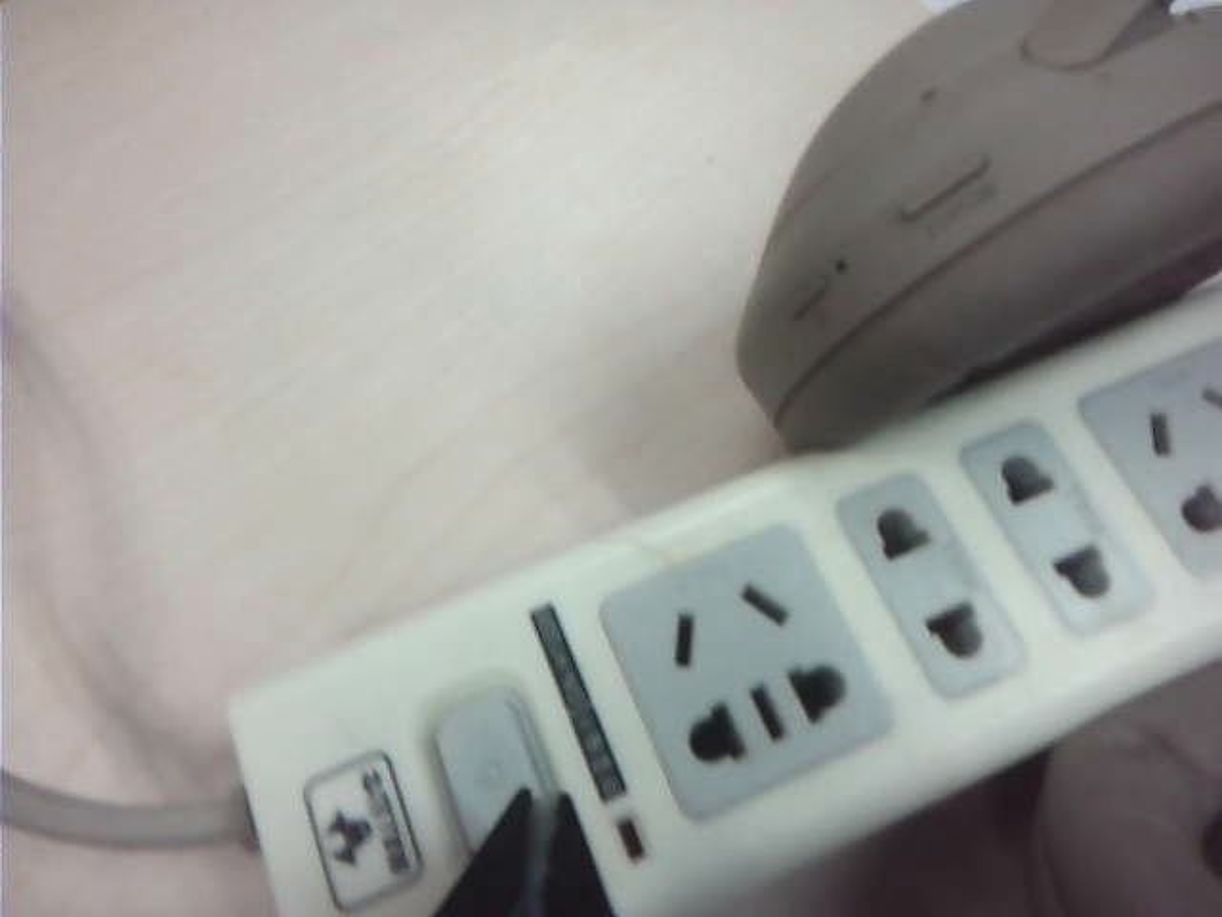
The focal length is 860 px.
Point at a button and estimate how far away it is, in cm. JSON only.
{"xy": [489, 749], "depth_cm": 12.2}
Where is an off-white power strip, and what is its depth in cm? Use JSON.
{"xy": [774, 667], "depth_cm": 12.7}
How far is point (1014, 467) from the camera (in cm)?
13.9
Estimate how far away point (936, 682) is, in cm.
12.6
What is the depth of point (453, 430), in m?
0.18
